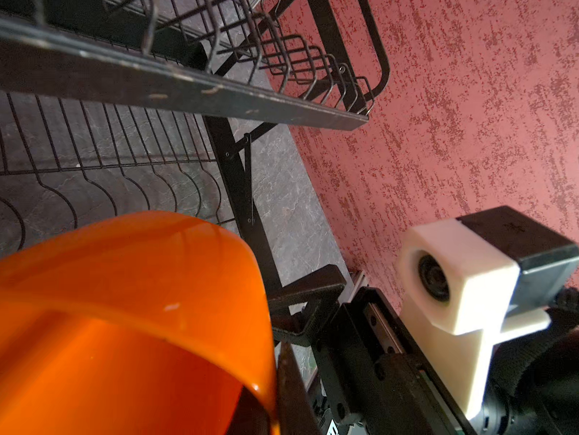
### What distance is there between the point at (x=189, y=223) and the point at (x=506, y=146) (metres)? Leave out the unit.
0.596

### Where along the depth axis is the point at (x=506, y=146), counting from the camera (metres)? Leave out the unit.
0.483

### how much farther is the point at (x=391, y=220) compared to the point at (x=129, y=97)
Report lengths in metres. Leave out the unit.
0.563

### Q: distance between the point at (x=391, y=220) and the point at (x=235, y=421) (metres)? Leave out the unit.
0.630

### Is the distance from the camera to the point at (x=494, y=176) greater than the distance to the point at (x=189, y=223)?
Yep

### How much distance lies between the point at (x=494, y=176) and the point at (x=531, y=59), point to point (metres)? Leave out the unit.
0.184

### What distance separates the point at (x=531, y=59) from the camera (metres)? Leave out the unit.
0.429

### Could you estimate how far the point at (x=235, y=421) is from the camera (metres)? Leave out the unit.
0.060

